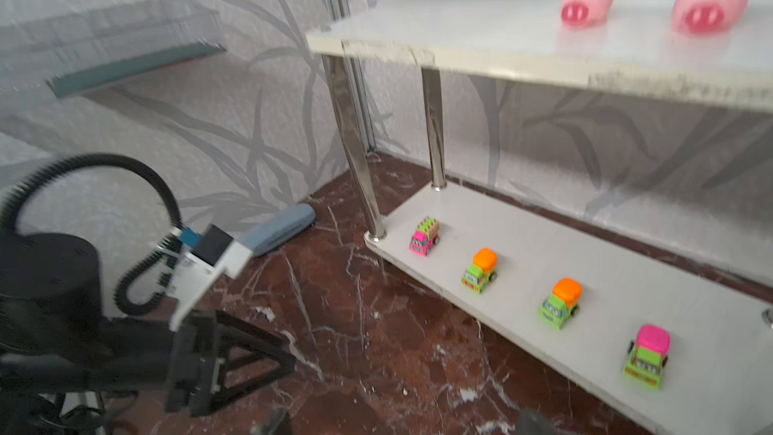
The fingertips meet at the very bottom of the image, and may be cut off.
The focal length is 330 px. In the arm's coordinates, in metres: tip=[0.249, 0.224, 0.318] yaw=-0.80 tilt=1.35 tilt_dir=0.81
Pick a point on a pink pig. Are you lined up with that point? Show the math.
Pink pig: pixel (711, 5)
Spot straight below the gripper: below the picture
Offset right in the picture ≈ 0.172 m
Offset up in the picture ≈ 0.160 m
Picture right, in the arm's axes = (cos(yaw), sin(yaw)) = (cos(-0.80), sin(-0.80)) = (0.697, -0.717)
Picture up, in the arm's axes = (-sin(yaw), cos(yaw)) = (0.717, 0.697)
Move = offset right × picture right + offset up × picture up = 0.172 × (0.697, -0.717) + 0.160 × (0.717, 0.697) = (0.235, -0.012) m
New position = tip + move = (0.249, 0.224) + (0.235, -0.012) = (0.484, 0.212) m
Distance to move = √(0.235² + (-0.012)²) = 0.235 m
Lined up (within 0.02 m)? 0.235 ≥ 0.02, so no
